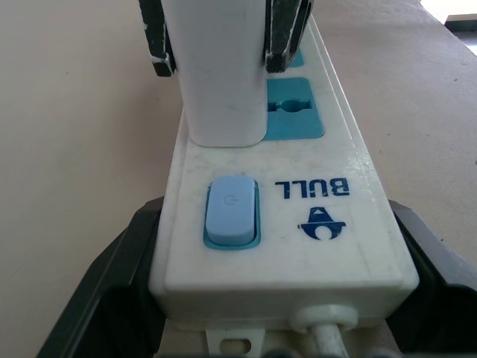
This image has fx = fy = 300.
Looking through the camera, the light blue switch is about 68 mm away.
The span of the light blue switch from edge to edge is 11 mm.
